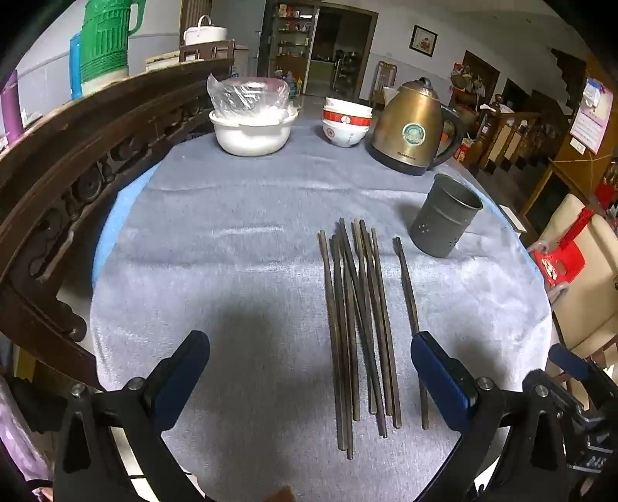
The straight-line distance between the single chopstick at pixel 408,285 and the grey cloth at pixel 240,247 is 0.210 meters.
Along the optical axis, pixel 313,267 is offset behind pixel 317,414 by 0.099 meters.
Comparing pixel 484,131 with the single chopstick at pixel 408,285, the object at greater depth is pixel 484,131.
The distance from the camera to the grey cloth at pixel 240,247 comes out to 0.279 meters.
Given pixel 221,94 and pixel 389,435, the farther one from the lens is pixel 221,94.
